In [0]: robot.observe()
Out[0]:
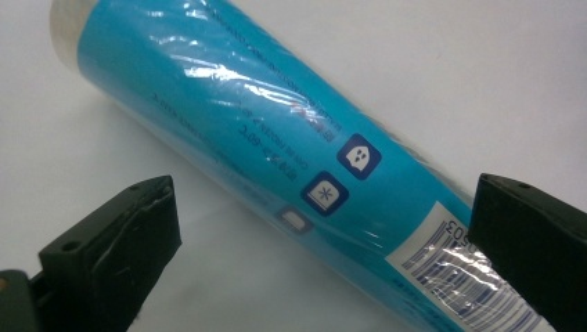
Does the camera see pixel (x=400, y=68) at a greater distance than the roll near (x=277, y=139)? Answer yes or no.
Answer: yes
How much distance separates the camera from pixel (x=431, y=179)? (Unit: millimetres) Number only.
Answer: 100
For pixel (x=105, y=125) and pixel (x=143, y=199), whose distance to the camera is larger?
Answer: pixel (x=105, y=125)
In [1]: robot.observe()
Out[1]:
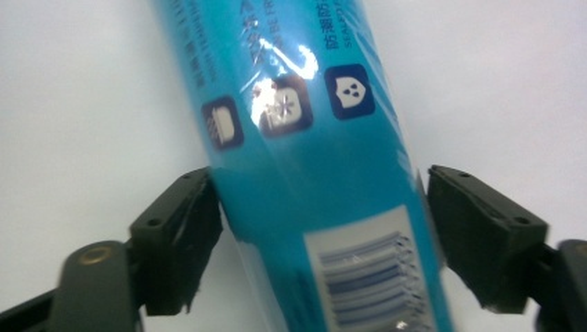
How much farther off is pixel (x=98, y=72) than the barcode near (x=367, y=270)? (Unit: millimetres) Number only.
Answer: 44
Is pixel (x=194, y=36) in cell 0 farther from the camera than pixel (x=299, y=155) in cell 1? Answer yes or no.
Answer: yes
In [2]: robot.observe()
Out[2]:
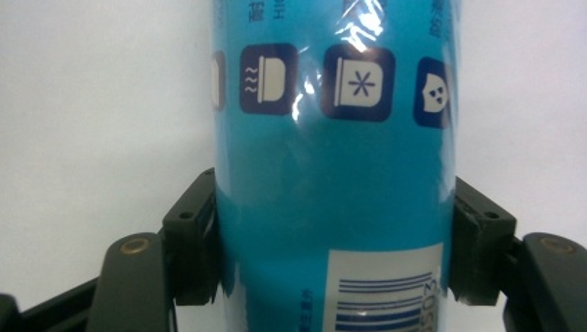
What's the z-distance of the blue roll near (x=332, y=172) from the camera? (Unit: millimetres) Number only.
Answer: 56
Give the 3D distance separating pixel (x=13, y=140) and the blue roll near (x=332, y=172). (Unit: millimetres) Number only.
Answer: 115
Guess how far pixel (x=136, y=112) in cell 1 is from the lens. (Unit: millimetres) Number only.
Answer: 111
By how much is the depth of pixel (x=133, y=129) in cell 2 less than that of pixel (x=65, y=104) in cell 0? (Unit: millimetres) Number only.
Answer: 21
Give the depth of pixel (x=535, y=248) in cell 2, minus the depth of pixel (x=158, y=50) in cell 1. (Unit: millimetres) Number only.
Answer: -50
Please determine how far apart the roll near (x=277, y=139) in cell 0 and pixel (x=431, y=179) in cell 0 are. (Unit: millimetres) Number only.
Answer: 53
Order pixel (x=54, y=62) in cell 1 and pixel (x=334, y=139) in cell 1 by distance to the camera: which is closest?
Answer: pixel (x=334, y=139) in cell 1
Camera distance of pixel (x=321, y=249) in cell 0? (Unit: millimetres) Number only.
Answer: 107
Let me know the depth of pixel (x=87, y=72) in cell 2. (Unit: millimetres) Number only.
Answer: 103
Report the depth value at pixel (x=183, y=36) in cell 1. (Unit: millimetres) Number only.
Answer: 73
